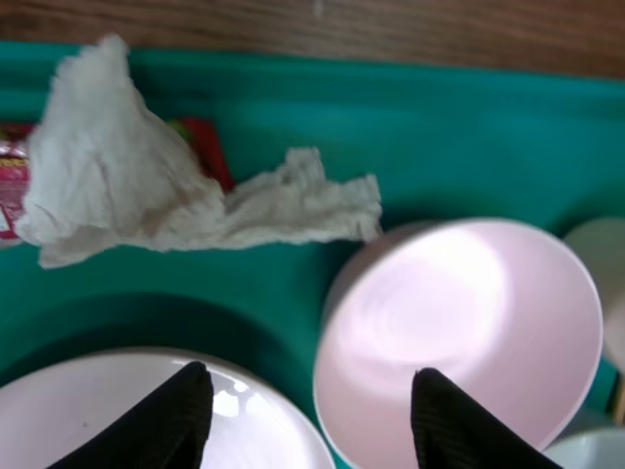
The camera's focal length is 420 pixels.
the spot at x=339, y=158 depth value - 18 cm
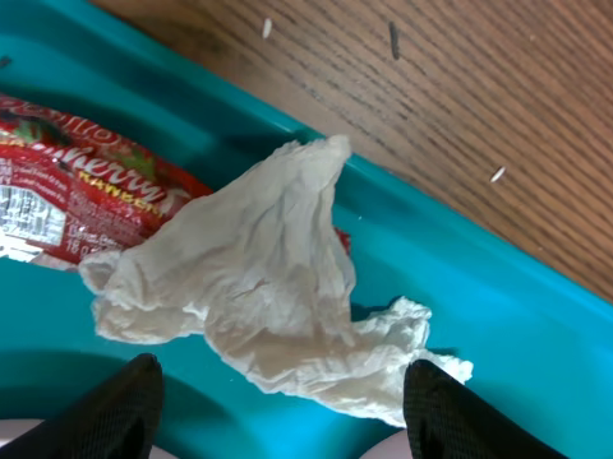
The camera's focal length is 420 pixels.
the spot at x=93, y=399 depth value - 7 cm
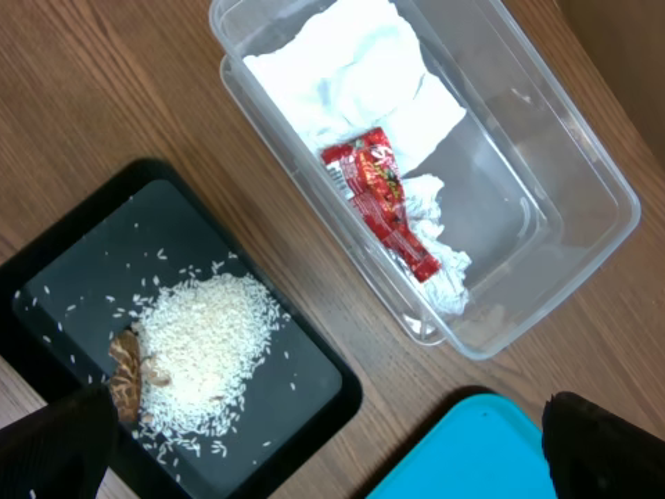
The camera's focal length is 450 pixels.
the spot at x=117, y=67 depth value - 38 cm
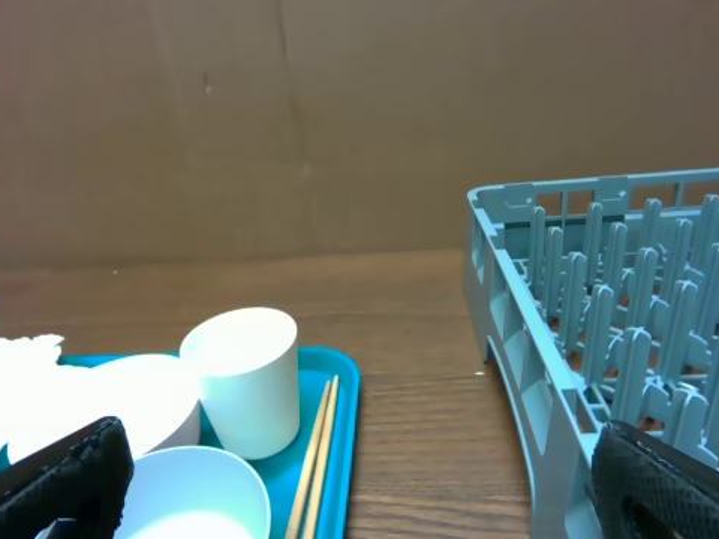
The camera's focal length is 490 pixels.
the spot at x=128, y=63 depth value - 57 cm
